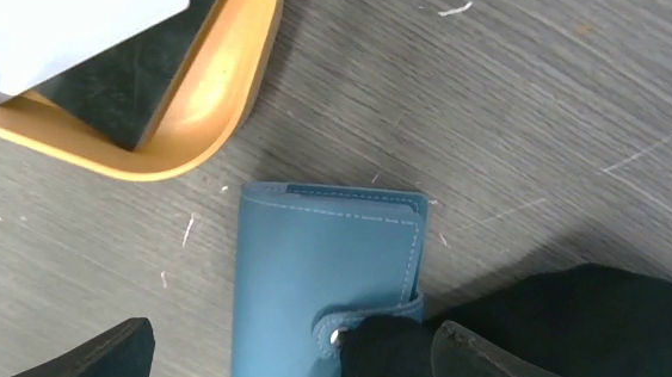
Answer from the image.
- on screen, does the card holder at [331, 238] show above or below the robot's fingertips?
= above
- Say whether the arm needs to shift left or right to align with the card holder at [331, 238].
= right
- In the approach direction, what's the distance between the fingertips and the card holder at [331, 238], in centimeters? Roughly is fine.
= 5
